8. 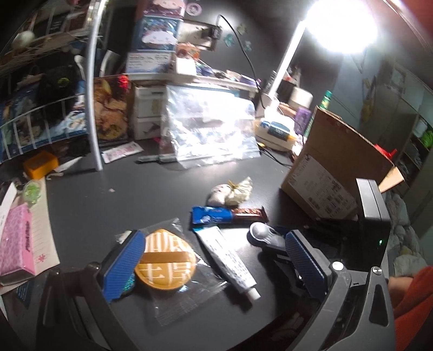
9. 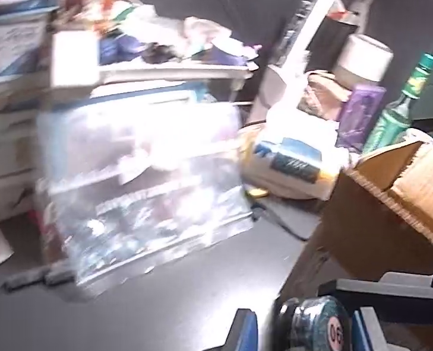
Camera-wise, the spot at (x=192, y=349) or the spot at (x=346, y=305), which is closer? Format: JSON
{"estimate": "spot at (x=346, y=305)"}

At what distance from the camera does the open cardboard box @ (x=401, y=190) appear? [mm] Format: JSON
{"estimate_mm": 365}

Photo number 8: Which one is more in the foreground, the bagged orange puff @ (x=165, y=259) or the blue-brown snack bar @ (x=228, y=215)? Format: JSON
{"estimate": "bagged orange puff"}

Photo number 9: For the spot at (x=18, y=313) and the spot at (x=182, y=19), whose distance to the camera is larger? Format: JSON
{"estimate": "spot at (x=182, y=19)"}

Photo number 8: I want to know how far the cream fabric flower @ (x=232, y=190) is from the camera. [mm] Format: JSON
{"estimate_mm": 252}

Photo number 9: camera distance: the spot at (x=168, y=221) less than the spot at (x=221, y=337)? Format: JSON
{"estimate": false}

